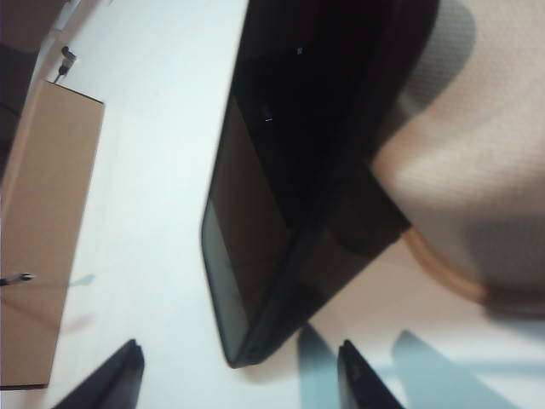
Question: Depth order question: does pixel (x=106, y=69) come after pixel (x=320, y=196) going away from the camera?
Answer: yes

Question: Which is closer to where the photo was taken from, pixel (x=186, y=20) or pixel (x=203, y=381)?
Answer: pixel (x=203, y=381)

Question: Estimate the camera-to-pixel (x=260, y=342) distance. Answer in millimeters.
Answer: 148 millimeters

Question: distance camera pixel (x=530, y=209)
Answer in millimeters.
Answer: 77 millimeters

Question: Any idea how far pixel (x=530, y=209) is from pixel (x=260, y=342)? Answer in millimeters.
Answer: 104 millimeters

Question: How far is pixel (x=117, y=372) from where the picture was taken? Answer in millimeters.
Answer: 82 millimeters

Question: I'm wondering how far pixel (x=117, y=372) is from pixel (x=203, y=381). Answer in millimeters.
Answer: 123 millimeters

